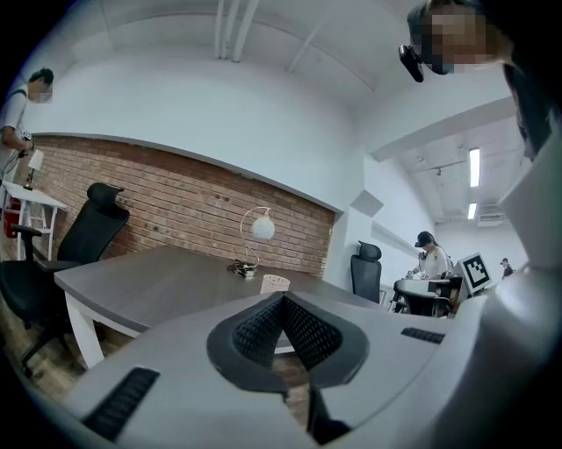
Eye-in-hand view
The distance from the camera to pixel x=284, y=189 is 117.9 centimetres.
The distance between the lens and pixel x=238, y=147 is 90.7 centimetres.
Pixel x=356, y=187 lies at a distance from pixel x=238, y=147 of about 113.1 centimetres.
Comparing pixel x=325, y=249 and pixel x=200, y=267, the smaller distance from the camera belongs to pixel x=200, y=267.
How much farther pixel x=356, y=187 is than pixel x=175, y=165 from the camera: 37.0 centimetres.
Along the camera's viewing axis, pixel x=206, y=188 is 92.2 centimetres out.
